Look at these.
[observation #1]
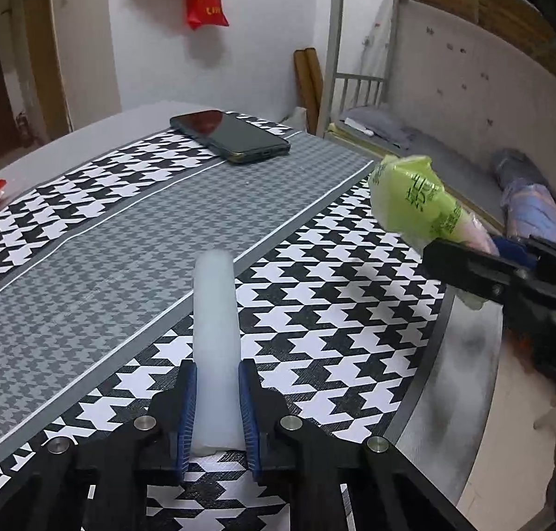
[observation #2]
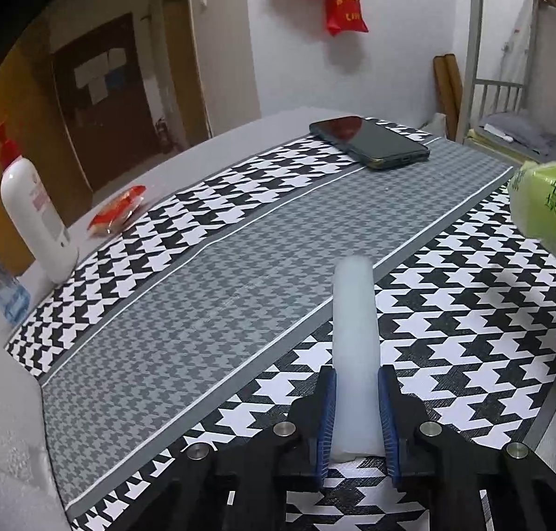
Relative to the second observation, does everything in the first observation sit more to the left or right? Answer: left
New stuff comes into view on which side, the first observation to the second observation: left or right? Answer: left
